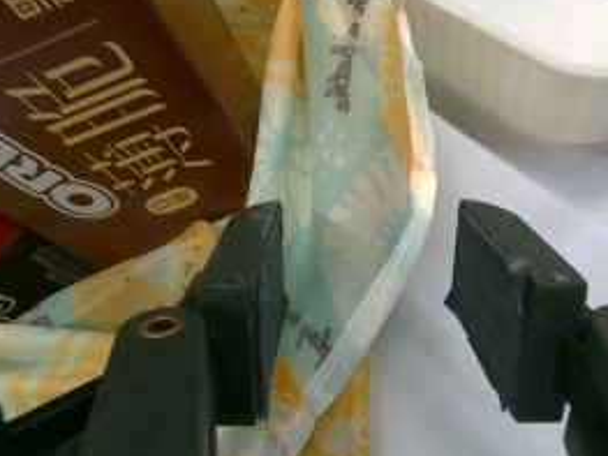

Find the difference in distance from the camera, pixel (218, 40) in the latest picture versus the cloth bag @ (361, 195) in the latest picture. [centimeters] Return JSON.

{"estimate_cm": 2.0}

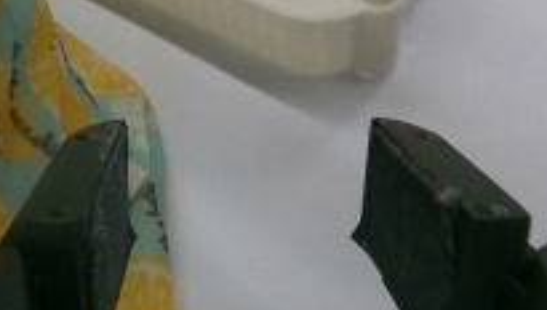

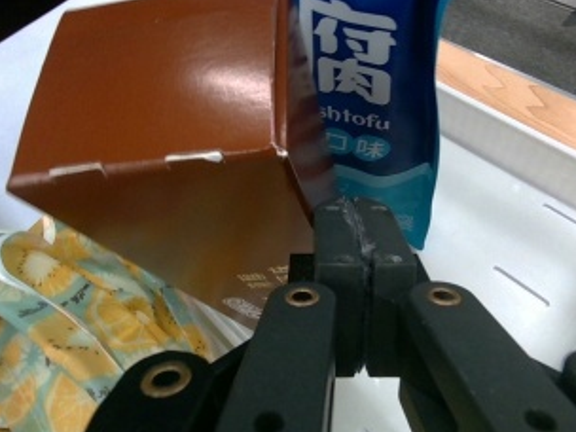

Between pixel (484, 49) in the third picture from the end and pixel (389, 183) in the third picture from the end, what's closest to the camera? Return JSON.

{"estimate": "pixel (389, 183) in the third picture from the end"}

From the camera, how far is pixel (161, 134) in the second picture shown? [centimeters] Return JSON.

{"estimate_cm": 22.2}

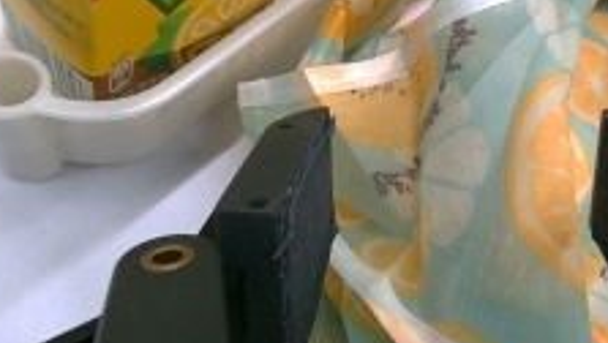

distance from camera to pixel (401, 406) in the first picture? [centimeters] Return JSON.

{"estimate_cm": 13.8}

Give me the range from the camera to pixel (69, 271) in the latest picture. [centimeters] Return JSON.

{"estimate_cm": 16.5}

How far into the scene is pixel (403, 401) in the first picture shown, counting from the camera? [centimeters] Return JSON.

{"estimate_cm": 13.9}

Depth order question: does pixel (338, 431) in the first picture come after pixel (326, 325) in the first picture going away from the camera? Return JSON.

{"estimate": true}

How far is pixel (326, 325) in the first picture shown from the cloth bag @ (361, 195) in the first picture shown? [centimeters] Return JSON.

{"estimate_cm": 2.4}

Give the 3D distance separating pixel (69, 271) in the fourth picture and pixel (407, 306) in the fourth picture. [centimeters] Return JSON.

{"estimate_cm": 9.2}

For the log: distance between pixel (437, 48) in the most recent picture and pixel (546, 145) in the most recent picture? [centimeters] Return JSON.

{"estimate_cm": 3.4}

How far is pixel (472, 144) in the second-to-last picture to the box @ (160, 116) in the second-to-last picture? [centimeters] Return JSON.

{"estimate_cm": 23.0}

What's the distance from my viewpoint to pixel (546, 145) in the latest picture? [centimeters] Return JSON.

{"estimate_cm": 11.0}

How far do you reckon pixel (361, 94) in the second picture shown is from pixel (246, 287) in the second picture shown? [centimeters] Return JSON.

{"estimate_cm": 8.3}

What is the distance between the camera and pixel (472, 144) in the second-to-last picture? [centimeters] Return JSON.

{"estimate_cm": 27.2}

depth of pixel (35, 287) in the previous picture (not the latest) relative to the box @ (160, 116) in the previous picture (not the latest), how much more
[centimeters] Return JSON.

{"estimate_cm": 9.8}

